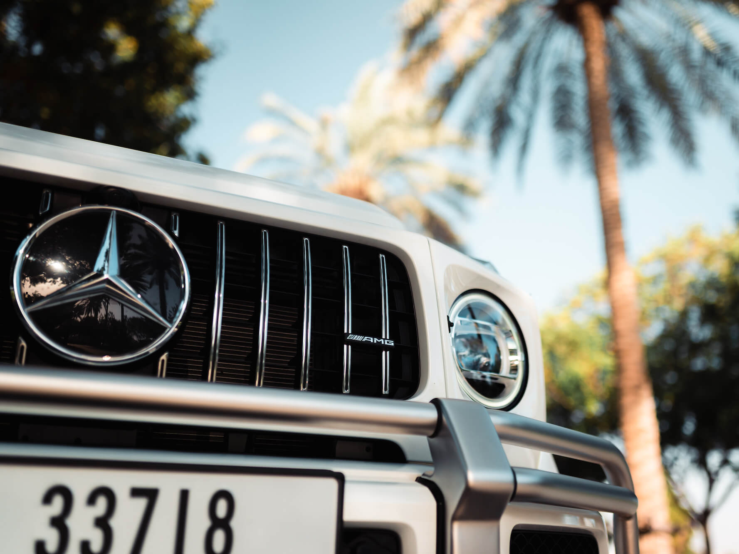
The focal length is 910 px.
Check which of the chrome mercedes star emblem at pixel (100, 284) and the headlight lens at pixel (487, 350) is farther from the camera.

Farther: the headlight lens

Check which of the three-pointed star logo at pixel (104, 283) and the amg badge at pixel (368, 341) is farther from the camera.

Farther: the amg badge

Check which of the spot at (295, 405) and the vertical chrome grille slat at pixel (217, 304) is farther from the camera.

Farther: the vertical chrome grille slat at pixel (217, 304)

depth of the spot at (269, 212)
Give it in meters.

Depth: 1.316 meters.

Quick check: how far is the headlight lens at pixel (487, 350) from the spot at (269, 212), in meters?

My estimate is 0.417 meters.

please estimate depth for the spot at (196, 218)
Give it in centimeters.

I'd say 130.3 centimeters.

